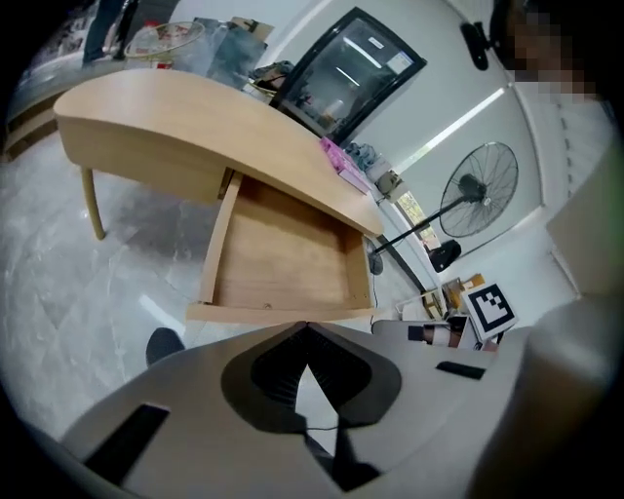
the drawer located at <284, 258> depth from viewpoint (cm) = 29.0
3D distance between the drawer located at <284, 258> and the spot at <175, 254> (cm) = 44.0
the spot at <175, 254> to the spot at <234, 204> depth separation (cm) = 15.2
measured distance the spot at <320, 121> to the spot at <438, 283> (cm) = 256.3
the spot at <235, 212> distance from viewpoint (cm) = 25.6
